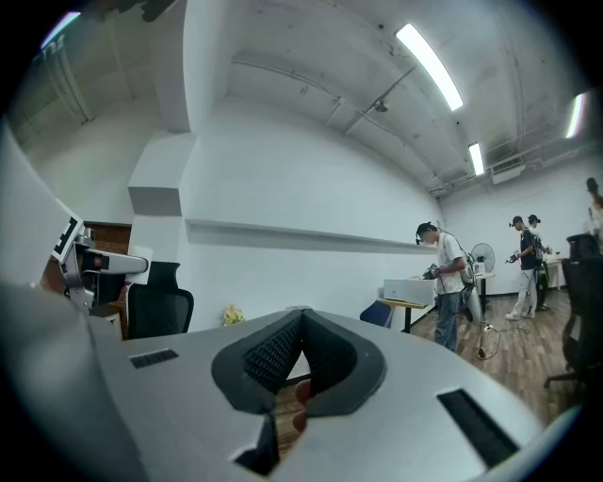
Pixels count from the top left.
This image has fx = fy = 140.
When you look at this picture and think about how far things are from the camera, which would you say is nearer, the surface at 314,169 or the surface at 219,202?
the surface at 219,202
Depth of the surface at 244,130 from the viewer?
1122 mm
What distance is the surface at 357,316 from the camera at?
1453 mm
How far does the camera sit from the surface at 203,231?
983 mm
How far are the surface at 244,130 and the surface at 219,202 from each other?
816 mm
